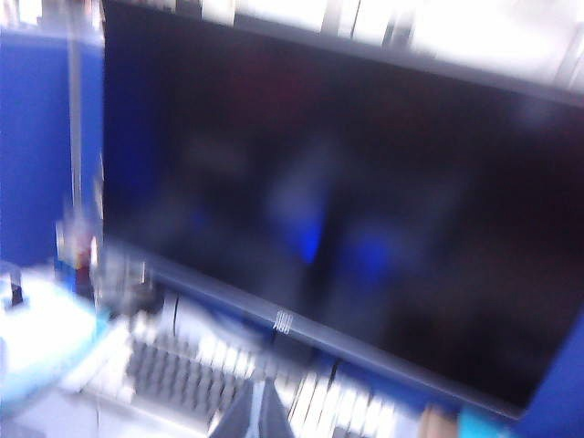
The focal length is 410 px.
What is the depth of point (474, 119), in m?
0.40
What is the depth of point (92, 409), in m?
0.59
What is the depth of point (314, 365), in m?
0.71
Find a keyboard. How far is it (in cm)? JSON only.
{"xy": [183, 370], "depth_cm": 62.6}
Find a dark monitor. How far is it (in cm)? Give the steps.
Location: (328, 202)
Edge pixels: (307, 317), (368, 56)
Size in the image = √((368 − 307)² + (317 − 56)²) = 268 px
Actual size ≈ 32.7 cm
Distance from the camera = focal length × actual size ÷ size in the image = 410 × 32.7 ÷ 268 = 50.0 cm
